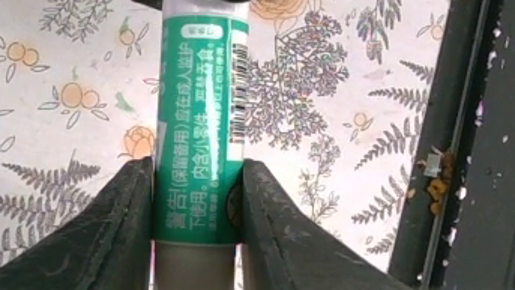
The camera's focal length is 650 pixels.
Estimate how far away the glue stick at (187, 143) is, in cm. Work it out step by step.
True size ~ 1.8 cm
Opposite edges: (156, 142), (243, 146)
Size in pixels = sqrt((243 - 156)**2 + (146 - 142)**2) = 87 px
Distance = focal length * true size / size in pixels = 650 * 1.8 / 87 = 13.4 cm
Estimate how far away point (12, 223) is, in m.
0.329
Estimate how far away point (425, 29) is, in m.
0.384
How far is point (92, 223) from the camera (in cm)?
10.2
